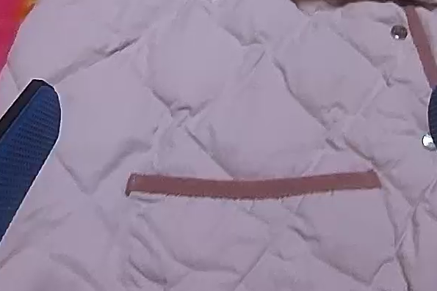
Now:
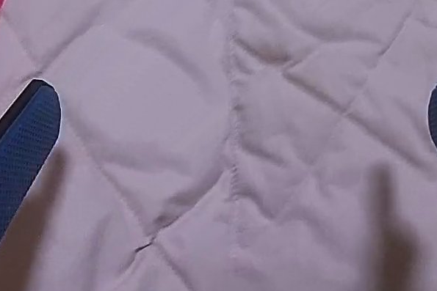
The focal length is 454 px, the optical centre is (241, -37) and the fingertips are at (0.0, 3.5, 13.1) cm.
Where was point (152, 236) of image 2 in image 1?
out of view
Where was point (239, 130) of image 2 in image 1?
out of view
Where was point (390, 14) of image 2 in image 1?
[249, 250]
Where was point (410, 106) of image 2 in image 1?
out of view
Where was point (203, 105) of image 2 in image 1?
out of view
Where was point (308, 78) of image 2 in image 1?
out of view
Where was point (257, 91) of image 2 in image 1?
out of view
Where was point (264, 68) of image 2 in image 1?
[150, 285]
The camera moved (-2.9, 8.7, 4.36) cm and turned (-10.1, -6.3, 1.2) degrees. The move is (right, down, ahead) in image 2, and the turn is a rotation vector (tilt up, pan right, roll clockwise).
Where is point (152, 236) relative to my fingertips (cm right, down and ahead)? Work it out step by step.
In image 1: out of view, so can't triangulate
Depth ≈ 11.7 cm
Right of the camera ≈ -2.7 cm
Down from the camera ≈ 8.3 cm
Offset = (right, down, depth) - fingertips = (-2.7, 8.3, 11.7) - (0.0, 3.5, 13.1) = (-2.7, 4.8, -1.4) cm
Is that point where the fingertips would close? no
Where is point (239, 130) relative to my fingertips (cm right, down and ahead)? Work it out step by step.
In image 1: out of view, so can't triangulate
Depth ≈ 14.6 cm
Right of the camera ≈ 0.0 cm
Down from the camera ≈ 5.7 cm
Offset = (right, down, depth) - fingertips = (0.0, 5.7, 14.6) - (0.0, 3.5, 13.1) = (0.0, 2.2, 1.5) cm
Is that point where the fingertips would close? no
